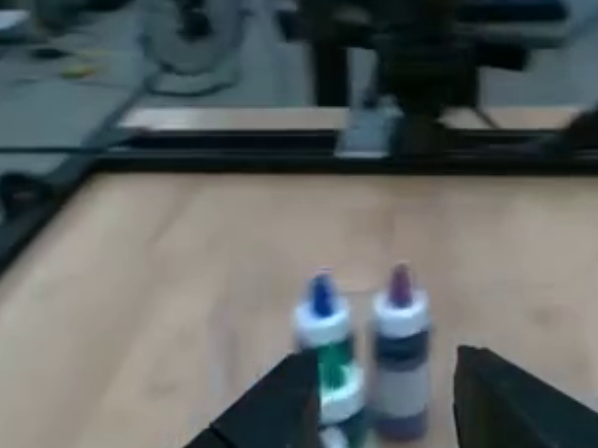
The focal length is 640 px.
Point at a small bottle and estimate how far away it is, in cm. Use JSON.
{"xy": [403, 318], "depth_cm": 33.3}
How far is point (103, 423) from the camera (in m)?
0.420
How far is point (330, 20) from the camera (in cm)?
45.8
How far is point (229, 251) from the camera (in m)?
0.574
